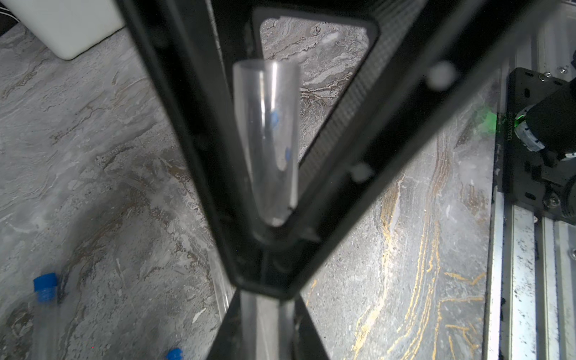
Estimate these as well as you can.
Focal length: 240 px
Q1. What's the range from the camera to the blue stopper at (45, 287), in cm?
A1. The camera is 20.7 centimeters from the blue stopper at (45, 287).

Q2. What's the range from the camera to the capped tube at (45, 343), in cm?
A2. The camera is 20.2 centimeters from the capped tube at (45, 343).

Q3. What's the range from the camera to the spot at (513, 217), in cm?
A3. The camera is 28.1 centimeters from the spot at (513, 217).

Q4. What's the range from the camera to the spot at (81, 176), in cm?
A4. The camera is 25.9 centimeters from the spot at (81, 176).

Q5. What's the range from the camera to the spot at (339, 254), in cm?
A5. The camera is 25.1 centimeters from the spot at (339, 254).

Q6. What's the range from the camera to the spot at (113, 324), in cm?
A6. The camera is 21.3 centimeters from the spot at (113, 324).

